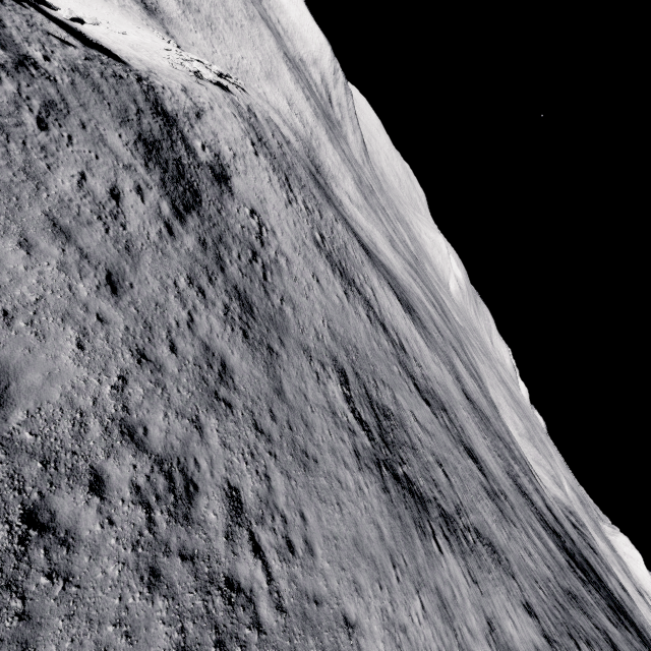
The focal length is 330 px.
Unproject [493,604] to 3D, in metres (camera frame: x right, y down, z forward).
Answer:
(8.68, 14.40, 16.78)

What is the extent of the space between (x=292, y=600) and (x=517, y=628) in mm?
17311

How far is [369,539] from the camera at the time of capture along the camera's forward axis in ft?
38.6

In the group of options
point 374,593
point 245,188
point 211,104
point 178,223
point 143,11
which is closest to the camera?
point 374,593

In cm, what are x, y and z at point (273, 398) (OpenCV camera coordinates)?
(-195, 271, 1211)

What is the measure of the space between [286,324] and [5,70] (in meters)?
12.6

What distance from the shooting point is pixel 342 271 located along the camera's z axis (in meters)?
30.1

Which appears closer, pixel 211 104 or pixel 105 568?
pixel 105 568

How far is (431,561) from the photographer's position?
14.3 m

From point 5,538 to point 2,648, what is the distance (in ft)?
4.37

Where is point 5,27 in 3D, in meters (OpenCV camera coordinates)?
(-11.42, -10.62, 11.62)

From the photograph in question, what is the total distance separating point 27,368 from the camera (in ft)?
20.9

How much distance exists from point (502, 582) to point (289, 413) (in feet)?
60.3

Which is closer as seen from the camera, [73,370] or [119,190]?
[73,370]

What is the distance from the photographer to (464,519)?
20.3 meters

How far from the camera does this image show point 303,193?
109ft

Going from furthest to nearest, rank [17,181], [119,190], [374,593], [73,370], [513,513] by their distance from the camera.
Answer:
[513,513], [119,190], [374,593], [17,181], [73,370]

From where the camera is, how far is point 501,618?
1661 cm

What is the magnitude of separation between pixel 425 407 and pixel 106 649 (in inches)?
1044

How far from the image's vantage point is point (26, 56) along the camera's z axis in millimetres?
11336

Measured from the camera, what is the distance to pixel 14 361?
6.27m

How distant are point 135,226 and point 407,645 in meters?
16.2
